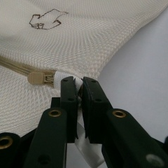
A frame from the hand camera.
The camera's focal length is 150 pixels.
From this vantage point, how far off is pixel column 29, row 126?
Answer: Around 0.099 meters.
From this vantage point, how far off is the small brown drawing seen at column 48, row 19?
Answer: Around 0.249 meters.
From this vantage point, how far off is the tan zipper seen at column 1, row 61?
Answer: Around 0.156 meters.
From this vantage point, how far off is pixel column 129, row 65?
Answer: Around 0.194 meters.
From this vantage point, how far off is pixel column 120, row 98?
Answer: Around 0.166 meters.
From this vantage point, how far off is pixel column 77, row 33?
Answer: Around 0.216 meters.
